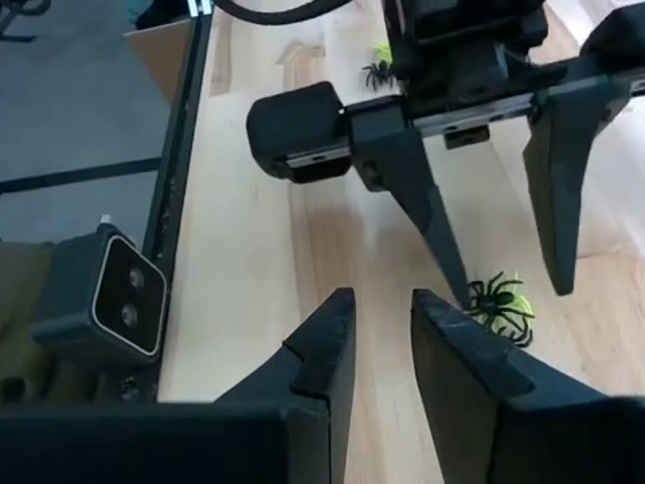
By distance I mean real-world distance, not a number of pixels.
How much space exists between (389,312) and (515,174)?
109 mm

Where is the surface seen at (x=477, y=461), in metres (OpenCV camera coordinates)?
(0.025, 0.035, 0.068)

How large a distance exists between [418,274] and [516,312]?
0.156 feet

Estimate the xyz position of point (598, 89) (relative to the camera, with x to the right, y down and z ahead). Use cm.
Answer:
(10.1, -5.5, 15.1)

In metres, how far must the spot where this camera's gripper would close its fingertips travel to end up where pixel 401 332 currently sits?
0.090

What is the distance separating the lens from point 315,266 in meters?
0.222

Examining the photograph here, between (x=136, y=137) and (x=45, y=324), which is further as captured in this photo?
(x=136, y=137)

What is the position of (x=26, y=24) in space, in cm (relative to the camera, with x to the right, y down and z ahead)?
(-158.9, -116.8, 242.8)

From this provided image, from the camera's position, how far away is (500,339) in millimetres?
76

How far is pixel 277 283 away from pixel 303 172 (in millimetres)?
56

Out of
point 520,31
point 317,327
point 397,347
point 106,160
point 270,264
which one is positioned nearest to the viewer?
point 317,327

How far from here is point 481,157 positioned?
0.245 meters

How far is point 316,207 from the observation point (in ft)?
0.803

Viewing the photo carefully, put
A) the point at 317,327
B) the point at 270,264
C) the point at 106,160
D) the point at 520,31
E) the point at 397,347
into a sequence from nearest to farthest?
1. the point at 317,327
2. the point at 520,31
3. the point at 397,347
4. the point at 270,264
5. the point at 106,160

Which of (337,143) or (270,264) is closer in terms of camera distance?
(337,143)

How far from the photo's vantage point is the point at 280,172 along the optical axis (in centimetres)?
19.8

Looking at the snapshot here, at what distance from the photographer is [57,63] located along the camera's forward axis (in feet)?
6.930

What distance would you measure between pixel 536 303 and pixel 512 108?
0.282ft

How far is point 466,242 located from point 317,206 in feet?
0.274

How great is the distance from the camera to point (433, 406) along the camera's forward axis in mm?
88

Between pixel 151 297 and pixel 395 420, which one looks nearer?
pixel 395 420

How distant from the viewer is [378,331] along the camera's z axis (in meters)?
0.196

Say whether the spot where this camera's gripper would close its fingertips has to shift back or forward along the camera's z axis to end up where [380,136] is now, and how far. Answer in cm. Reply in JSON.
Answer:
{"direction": "forward", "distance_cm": 6.0}

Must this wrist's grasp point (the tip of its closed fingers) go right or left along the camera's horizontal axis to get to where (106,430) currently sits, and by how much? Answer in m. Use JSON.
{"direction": "left", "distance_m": 0.034}

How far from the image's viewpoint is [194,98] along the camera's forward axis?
32.6 centimetres

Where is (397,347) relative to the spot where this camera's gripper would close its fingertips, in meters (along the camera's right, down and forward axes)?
(0.015, 0.028, 0.082)
